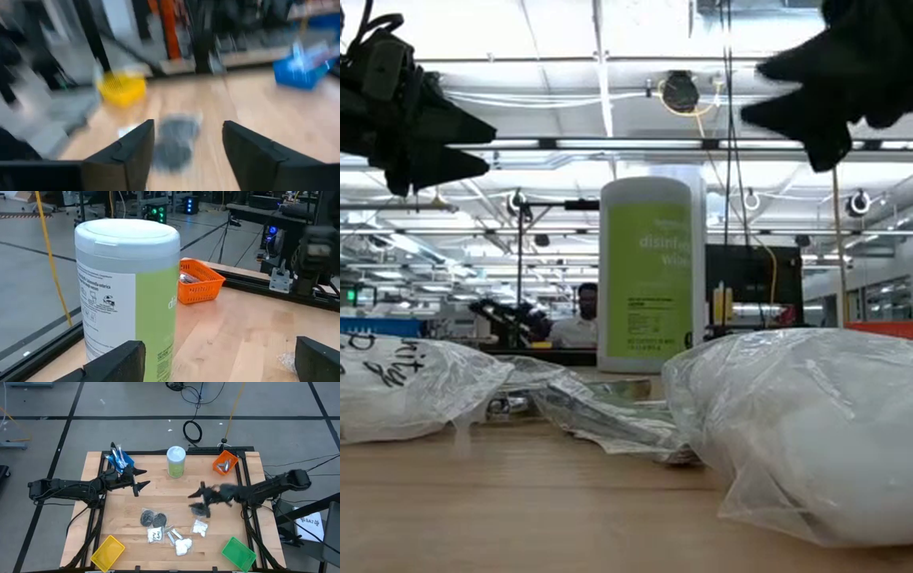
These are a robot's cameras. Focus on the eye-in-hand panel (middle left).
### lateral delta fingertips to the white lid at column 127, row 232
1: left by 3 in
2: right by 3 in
1

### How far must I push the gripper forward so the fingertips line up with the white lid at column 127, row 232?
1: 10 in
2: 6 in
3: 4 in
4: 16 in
2

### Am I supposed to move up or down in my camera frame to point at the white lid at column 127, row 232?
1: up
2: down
1

